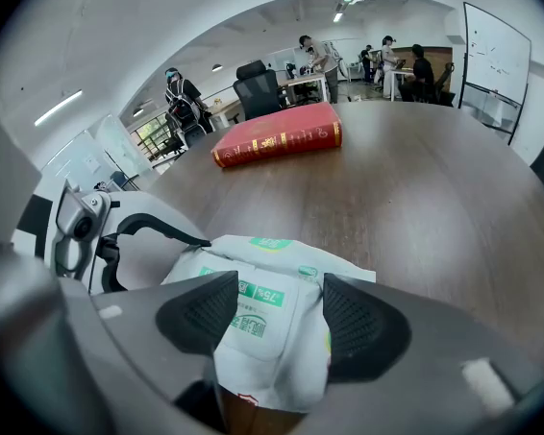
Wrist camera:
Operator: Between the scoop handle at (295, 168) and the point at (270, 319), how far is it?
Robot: The camera can't see the scoop handle from here.
Operator: Give a pixel on any pack, and its distance along the optical axis in cm.
Robot: (262, 295), 10.0 cm
Operator: Kindly provide the distance between the point at (237, 249) and the point at (248, 243).
Robot: 1.1 cm
